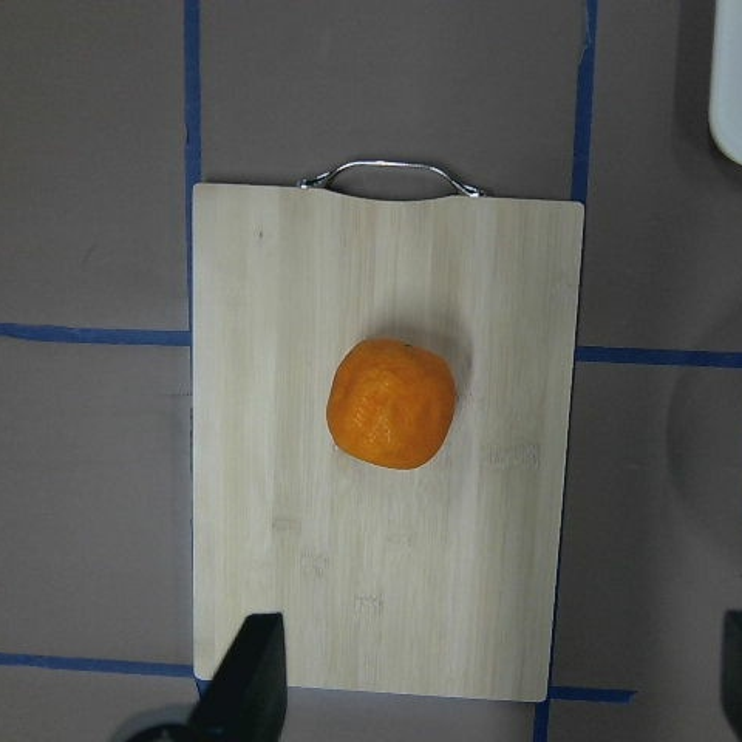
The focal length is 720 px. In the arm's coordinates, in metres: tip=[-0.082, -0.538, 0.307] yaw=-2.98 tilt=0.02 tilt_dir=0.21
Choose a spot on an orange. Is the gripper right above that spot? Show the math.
Orange: pixel (391, 404)
Spot straight below the gripper: (476, 410)
Error right in the image ≈ -0.046 m
Error up in the image ≈ 0.016 m
Image right, in the arm's axes = (cos(yaw), sin(yaw)) = (cos(-2.98), sin(-2.98)) = (-0.987, -0.161)
Image up, in the arm's axes = (-sin(yaw), cos(yaw)) = (0.161, -0.987)
Move = error right × image right + error up × image up = -0.046 × (-0.987, -0.161) + 0.016 × (0.161, -0.987) = (0.048, -0.008) m
Goal = tip + move = (-0.082, -0.538) + (0.048, -0.008) = (-0.034, -0.546) m
Length of the move = √(0.048² + (-0.008)²) = 0.049 m
Lined up (within 0.02 m)? 0.049 ≥ 0.02, so no
